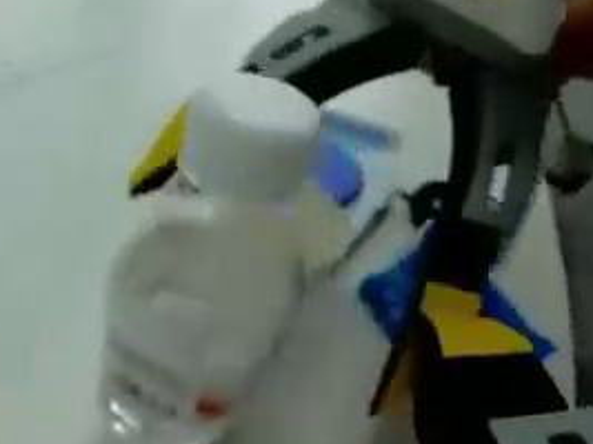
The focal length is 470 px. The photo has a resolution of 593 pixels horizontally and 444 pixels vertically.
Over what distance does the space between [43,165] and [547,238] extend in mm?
493

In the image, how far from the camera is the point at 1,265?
0.239m

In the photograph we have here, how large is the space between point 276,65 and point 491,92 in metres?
0.081

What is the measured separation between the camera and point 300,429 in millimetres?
234

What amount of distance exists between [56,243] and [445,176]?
393mm

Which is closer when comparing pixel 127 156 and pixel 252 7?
pixel 127 156

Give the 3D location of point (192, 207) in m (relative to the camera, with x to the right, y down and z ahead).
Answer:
(-0.024, -0.003, 0.107)

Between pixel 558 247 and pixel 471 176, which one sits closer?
pixel 471 176

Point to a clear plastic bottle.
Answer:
(212, 265)

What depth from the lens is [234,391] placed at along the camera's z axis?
0.143 meters

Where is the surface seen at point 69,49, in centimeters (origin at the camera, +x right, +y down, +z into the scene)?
(-26.2, -19.6, 47.6)

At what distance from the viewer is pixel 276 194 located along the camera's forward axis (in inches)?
4.20

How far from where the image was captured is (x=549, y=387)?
0.278 ft

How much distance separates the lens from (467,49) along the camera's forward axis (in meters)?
0.161

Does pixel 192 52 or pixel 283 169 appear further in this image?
pixel 192 52

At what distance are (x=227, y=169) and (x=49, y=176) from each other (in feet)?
0.883

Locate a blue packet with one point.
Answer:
(396, 294)

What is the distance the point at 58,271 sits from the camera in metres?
0.254

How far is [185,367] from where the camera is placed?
12.7cm
